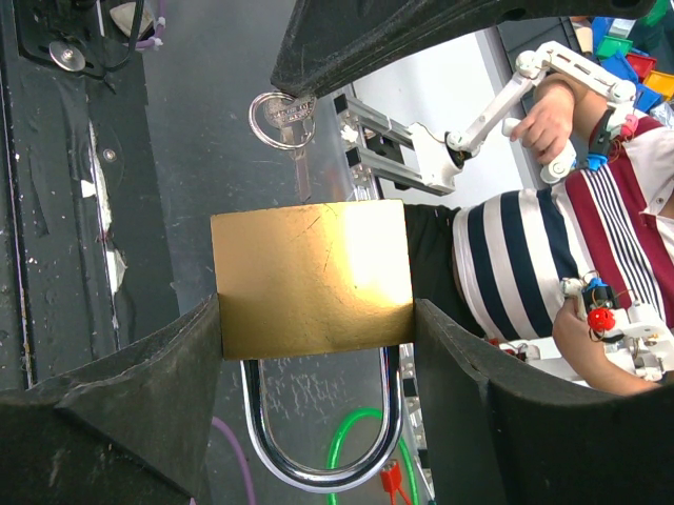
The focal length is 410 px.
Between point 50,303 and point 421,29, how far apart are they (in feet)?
1.122

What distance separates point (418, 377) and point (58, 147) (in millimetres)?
384

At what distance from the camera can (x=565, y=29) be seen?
1.890 metres

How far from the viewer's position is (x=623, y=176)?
31.51 inches

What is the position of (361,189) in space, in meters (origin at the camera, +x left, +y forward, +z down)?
(-0.041, 0.770, -0.126)

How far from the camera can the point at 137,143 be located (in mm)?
423

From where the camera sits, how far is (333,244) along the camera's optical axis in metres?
0.135

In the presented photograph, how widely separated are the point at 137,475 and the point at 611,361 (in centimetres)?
91.0

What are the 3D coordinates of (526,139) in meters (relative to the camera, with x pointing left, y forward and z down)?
(-0.316, 0.696, -0.201)

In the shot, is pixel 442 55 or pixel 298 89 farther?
pixel 442 55

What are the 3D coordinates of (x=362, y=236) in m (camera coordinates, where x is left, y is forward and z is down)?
(-0.008, 0.136, -0.007)

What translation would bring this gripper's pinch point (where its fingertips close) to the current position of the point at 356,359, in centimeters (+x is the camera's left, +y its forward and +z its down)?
(-3.1, 46.2, 13.2)

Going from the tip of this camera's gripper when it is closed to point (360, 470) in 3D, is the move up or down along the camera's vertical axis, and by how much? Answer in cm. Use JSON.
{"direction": "down", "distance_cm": 5.4}

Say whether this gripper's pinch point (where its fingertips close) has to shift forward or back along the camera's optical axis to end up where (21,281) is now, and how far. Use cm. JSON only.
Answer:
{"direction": "forward", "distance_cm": 16.7}

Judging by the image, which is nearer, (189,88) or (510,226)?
(189,88)

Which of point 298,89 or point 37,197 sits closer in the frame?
point 298,89

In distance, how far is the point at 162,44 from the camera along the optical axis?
0.486m

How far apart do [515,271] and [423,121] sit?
1.776 meters

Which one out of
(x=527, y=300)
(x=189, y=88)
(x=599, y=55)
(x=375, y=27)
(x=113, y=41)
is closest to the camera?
(x=375, y=27)

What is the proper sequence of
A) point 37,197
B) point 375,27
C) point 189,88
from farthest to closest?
1. point 189,88
2. point 37,197
3. point 375,27

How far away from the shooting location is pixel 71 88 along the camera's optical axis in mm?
385

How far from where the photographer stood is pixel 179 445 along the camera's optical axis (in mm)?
96

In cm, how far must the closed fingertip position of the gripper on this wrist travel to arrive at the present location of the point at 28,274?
29.3

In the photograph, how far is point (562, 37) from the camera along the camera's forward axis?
6.231ft

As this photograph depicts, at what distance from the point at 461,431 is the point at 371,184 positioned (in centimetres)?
72.5

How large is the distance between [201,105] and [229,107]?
0.046 m

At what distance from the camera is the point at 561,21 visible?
189.4cm
